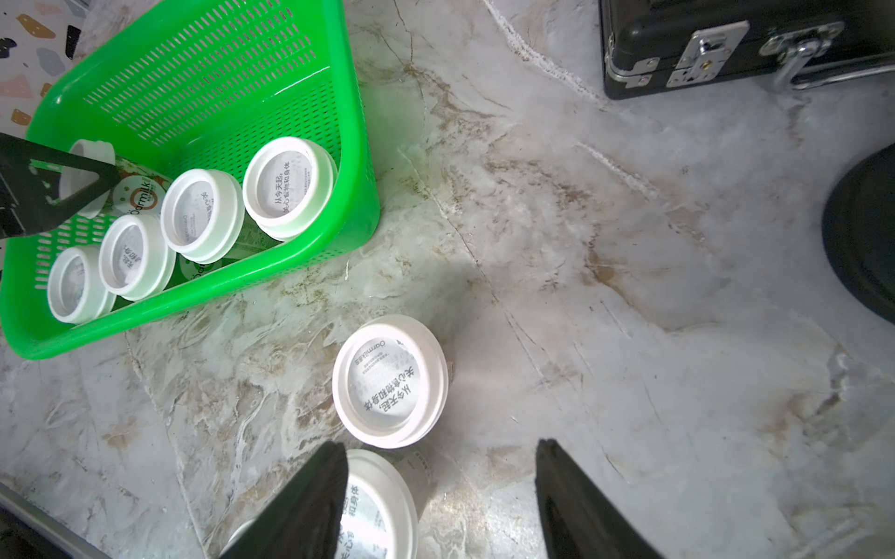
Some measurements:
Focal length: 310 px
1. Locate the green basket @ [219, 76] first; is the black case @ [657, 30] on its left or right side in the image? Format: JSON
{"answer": "right"}
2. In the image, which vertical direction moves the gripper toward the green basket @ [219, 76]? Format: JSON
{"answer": "up"}
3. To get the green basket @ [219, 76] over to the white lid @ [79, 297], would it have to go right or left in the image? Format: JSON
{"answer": "left"}
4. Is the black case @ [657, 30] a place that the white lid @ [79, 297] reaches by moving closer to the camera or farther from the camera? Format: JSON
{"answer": "closer"}
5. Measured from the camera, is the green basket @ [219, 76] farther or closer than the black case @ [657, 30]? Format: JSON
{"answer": "farther"}
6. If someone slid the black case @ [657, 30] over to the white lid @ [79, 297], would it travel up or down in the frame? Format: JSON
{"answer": "down"}
